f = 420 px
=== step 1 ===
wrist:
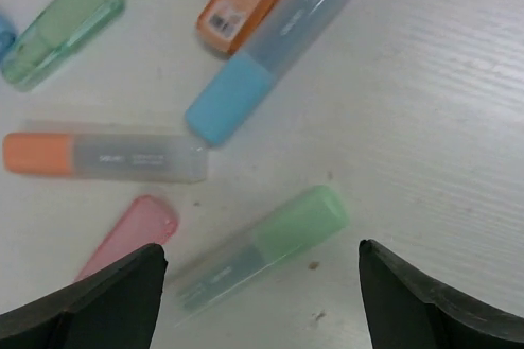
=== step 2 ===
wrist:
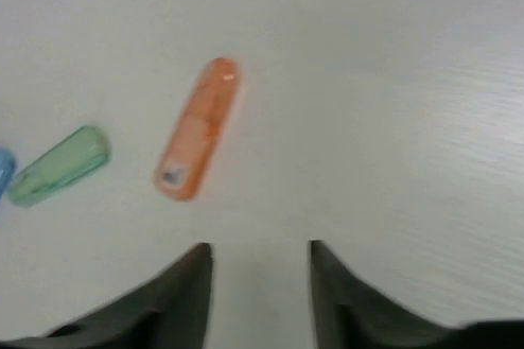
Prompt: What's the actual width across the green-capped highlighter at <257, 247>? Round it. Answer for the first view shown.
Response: 1 in

